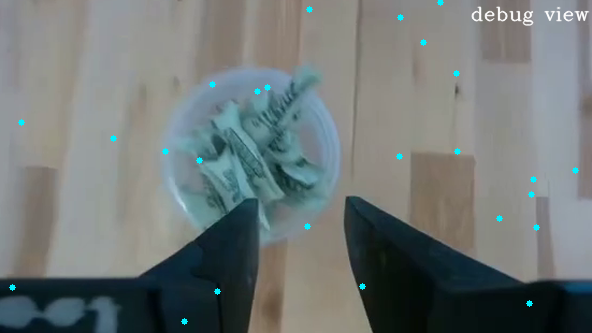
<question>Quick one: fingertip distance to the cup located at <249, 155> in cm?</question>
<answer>8.6 cm.</answer>
